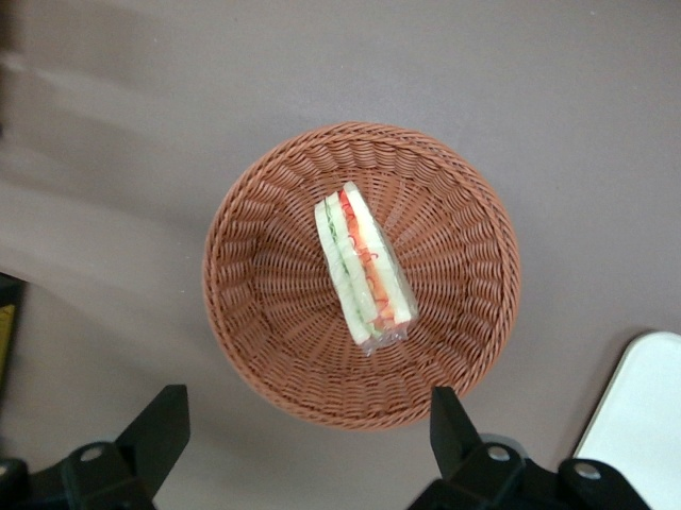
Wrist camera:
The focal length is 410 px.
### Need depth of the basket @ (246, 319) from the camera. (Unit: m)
0.421

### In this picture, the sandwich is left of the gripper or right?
right

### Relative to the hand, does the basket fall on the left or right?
left

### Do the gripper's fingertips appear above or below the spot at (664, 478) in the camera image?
above

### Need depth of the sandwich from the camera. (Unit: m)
0.333

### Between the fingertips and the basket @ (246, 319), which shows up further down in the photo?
the fingertips

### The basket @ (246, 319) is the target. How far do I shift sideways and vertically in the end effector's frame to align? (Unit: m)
left by 0.086, down by 0.050

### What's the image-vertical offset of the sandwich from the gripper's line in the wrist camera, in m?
up by 0.019

